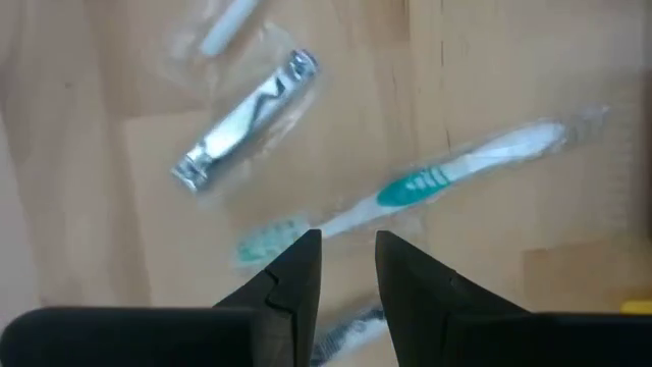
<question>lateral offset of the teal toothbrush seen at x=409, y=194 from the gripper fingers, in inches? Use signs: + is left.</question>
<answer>-1.1</answer>
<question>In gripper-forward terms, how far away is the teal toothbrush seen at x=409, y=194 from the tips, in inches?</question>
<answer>1.6</answer>
